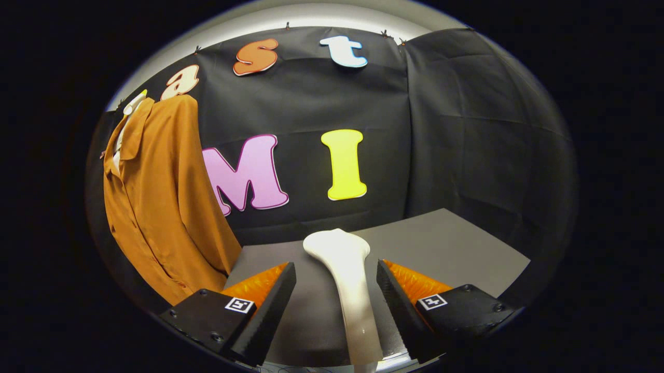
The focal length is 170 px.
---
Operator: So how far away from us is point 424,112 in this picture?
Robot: 649 mm.
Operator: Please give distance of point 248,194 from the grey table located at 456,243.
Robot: 688 mm.
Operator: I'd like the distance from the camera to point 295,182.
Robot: 653 mm.
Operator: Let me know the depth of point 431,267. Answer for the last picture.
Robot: 230 mm.
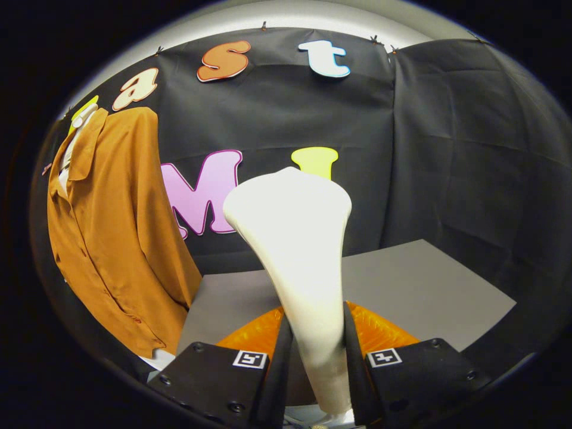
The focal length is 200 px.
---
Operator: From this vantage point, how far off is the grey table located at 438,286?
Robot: 247 mm.
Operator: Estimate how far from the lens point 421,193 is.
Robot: 658 mm.
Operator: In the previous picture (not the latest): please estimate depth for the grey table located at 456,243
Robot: 270 mm.
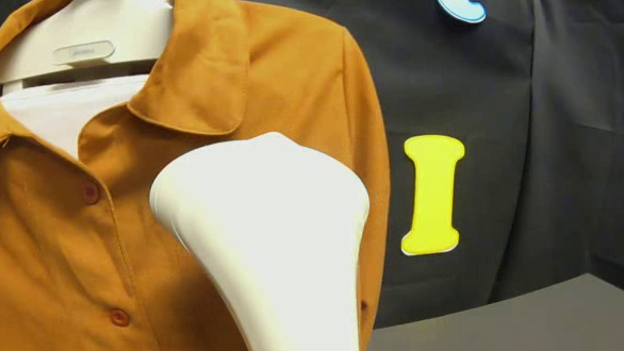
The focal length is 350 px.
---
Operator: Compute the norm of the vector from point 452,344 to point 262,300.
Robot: 362 mm.
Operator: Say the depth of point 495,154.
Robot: 858 mm.
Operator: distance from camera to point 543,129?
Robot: 865 mm.
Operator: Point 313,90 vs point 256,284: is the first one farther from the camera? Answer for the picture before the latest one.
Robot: Yes.
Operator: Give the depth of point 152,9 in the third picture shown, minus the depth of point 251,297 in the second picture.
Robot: -87 mm.
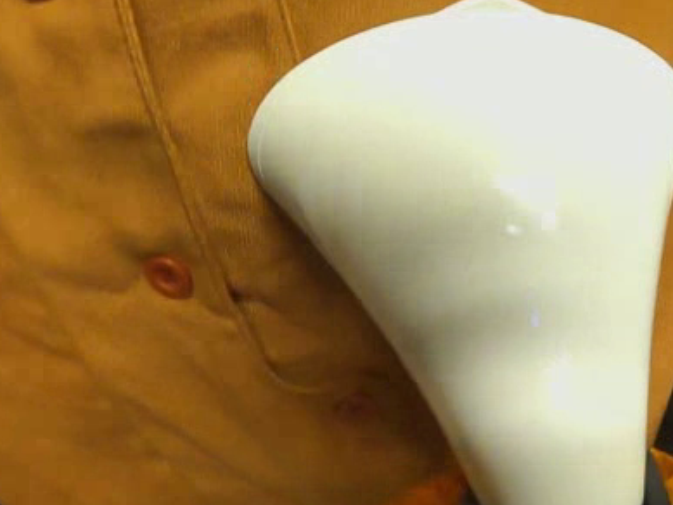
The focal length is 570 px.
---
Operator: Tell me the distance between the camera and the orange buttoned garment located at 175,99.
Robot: 130 mm.
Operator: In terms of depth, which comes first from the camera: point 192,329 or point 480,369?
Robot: Point 480,369.
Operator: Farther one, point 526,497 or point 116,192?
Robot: Point 116,192.
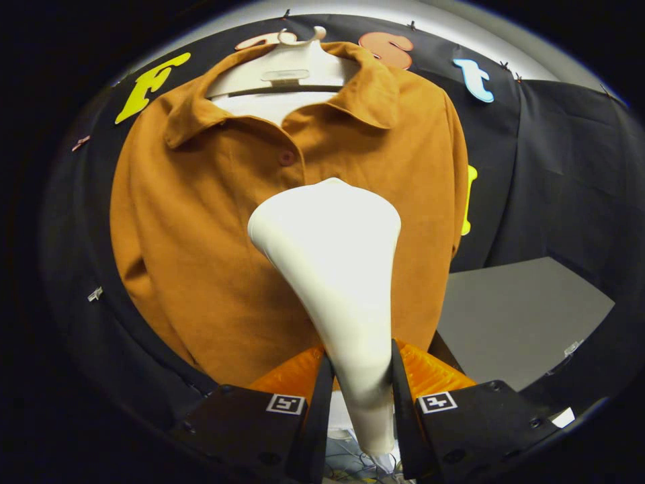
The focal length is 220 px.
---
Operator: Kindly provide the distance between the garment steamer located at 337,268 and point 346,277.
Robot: 7 mm.
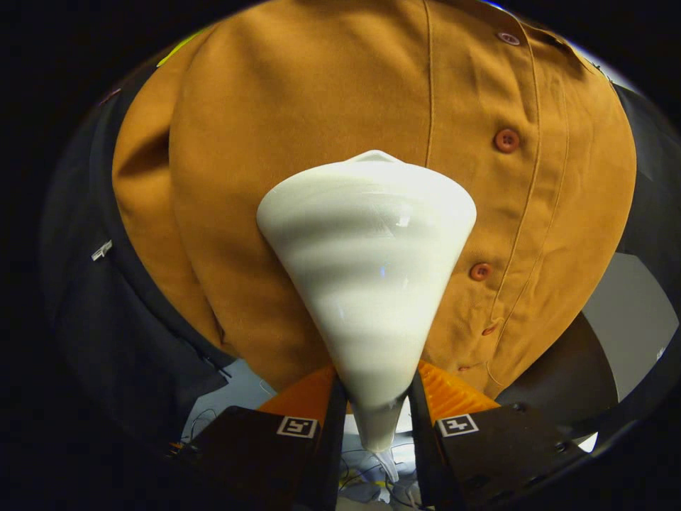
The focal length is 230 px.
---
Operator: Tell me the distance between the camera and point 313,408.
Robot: 81 mm.
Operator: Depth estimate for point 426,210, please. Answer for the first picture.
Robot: 793 mm.
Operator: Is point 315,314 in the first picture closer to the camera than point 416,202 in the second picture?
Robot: Yes.
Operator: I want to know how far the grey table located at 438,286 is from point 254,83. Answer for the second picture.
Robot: 848 mm.
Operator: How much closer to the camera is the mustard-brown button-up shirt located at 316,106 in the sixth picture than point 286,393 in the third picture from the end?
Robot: 99 mm.
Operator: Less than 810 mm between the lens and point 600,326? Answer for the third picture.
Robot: Yes.
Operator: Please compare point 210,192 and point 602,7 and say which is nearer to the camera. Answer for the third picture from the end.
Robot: Point 602,7.
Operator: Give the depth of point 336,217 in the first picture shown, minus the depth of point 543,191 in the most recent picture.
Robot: 666 mm.
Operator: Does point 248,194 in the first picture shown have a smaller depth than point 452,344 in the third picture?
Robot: No.
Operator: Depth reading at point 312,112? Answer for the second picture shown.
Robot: 616 mm.
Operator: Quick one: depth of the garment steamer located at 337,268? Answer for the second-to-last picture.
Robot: 106 mm.
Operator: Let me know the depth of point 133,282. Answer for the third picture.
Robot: 200 mm.
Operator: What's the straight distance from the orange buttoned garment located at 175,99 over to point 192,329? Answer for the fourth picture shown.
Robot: 78 mm.
